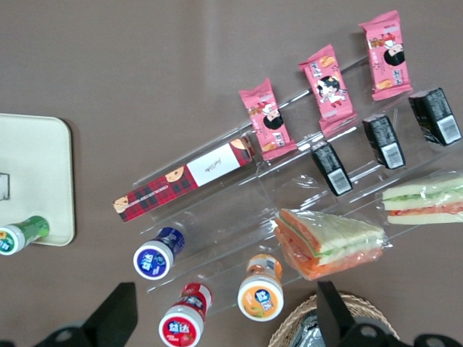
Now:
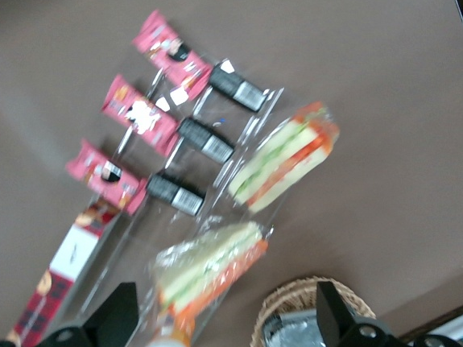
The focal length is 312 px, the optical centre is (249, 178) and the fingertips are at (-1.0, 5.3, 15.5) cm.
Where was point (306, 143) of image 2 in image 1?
out of view
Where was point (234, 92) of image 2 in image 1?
[439, 118]
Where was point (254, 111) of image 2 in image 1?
[442, 143]
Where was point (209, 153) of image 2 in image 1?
[384, 154]
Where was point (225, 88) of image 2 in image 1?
[434, 111]
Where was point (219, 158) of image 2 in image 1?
[389, 163]
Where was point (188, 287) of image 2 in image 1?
[332, 252]
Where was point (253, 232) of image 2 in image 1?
[380, 237]
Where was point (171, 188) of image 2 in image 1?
[334, 163]
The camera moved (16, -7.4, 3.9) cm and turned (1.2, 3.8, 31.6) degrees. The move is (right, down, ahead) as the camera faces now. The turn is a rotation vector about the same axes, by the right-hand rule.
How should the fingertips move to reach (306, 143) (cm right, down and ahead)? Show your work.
Same point in image 1: out of view, so can't triangulate
Depth by eye ≈ 27.5 cm
Right of the camera = (x − centre x) × depth ÷ focal length = (306 − 249) × 27.5 ÷ 312 = 5.0 cm
Down from the camera = (y − centre y) × depth ÷ focal length = (143 − 178) × 27.5 ÷ 312 = -3.1 cm
Offset = (right, down, depth) − fingertips = (5.0, -3.1, 27.5) − (-1.0, 5.3, 15.5) = (6.0, -8.4, 12.0) cm
Between the fingers? no
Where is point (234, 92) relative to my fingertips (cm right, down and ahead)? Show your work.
Same point in image 1: (439, 118)
Lens distortion: small
Without the rotation = (439, 118) rotated by (-1.2, -3.8, -31.6) degrees = (357, 45)
Disparity in x = 357 − 234 = 123 px
Pixels from centre = 357 − 249 = 108 px
Depth = (focal length × move right − pixels from centre × move ahead) ÷ disparity = (312 × 16 − 108 × 3.9) ÷ 123 = (4992 − 421.2) ÷ 123 = 4570.8 ÷ 123 = 37.2 cm
Right of the camera = (x − centre x) × depth ÷ focal length = (234 − 249) × 37.2 ÷ 312 = -1.8 cm
Down from the camera = (y − centre y) × depth ÷ focal length = (92 − 178) × 37.2 ÷ 312 = -10.3 cm
Offset = (right, down, depth) − fingertips = (-1.8, -10.3, 37.2) − (-1.0, 5.3, 15.5) = (-0.8, -15.6, 21.7) cm
Between the fingers? no
